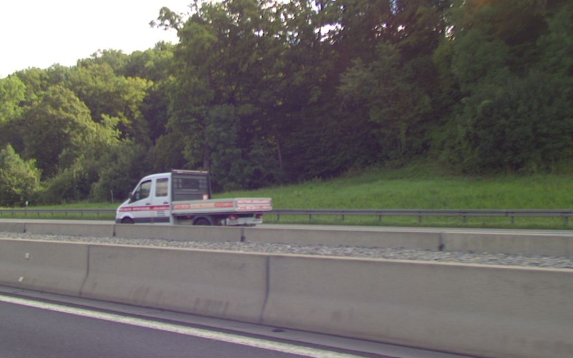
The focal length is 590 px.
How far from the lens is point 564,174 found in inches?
1582

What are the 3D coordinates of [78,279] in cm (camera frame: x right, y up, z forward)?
(-336, -159, 917)

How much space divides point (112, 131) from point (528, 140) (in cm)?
5122

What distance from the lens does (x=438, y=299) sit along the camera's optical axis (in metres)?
6.24

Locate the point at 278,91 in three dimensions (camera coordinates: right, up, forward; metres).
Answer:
(-0.88, 7.62, 54.01)

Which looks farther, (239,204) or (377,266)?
(239,204)

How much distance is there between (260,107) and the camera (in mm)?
60319

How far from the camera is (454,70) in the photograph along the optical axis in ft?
151

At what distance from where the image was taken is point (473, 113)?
41363 millimetres

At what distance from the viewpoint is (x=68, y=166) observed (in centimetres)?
7342

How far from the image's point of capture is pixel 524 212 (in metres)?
27.4

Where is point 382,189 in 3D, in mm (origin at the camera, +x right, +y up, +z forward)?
(6170, -656, 40839)

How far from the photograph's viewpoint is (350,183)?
48546 millimetres

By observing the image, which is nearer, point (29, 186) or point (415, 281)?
point (415, 281)

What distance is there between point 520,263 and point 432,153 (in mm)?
43156

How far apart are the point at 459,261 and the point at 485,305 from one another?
1641mm

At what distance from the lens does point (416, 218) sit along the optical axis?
32.8m

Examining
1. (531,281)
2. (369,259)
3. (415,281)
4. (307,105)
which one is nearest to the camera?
(531,281)

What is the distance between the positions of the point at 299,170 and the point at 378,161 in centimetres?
775

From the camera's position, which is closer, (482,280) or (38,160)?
(482,280)

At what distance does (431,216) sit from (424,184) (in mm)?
12014

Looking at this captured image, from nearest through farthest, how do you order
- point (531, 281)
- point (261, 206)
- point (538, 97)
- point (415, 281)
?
point (531, 281), point (415, 281), point (261, 206), point (538, 97)

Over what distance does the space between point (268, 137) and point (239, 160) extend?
10.3 meters
